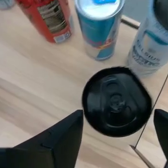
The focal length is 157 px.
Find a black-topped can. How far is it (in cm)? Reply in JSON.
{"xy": [116, 107], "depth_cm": 11.7}
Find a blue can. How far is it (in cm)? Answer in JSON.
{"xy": [97, 26], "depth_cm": 17.0}
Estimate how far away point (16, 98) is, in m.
0.32
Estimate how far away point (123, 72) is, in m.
0.12
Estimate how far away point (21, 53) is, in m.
0.29
